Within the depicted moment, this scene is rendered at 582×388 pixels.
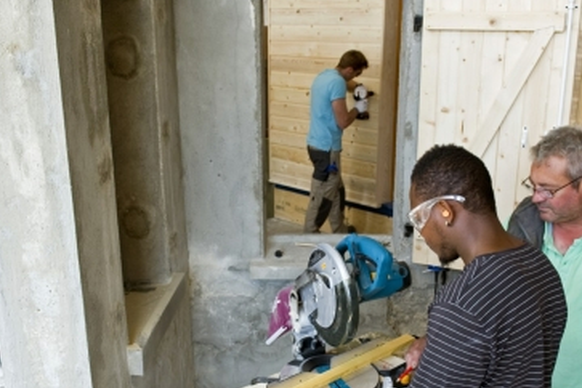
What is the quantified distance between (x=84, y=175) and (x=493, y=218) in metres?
1.33

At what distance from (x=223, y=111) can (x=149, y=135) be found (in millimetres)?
598

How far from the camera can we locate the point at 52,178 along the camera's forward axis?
2.09 meters

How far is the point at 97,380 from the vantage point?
2276mm

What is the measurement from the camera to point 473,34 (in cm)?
350

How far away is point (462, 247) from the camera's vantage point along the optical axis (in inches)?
64.0

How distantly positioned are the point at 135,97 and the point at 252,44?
76 cm

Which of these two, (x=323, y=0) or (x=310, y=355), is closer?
(x=310, y=355)

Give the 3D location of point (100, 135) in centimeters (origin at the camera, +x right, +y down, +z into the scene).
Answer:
(-68, -20, 241)

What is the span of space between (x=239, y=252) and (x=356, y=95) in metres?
2.68

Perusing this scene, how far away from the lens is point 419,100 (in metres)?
3.69

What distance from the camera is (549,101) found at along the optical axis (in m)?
3.44

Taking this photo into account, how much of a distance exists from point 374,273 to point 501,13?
1.84 m

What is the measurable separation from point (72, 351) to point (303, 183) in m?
5.02

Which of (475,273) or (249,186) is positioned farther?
(249,186)

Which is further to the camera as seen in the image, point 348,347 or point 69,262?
point 348,347

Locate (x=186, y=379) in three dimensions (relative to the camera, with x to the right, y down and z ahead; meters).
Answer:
(-0.61, 1.08, 3.82)

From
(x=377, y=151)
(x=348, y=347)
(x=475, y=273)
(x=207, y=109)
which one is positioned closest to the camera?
(x=475, y=273)

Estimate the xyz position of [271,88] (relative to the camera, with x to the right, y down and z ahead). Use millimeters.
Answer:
(-204, -1145, 7366)

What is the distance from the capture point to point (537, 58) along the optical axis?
11.1ft

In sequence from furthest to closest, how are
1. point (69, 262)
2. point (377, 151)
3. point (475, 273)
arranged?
point (377, 151)
point (69, 262)
point (475, 273)

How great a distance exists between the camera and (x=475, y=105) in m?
3.55

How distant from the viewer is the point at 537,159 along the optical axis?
7.61 feet
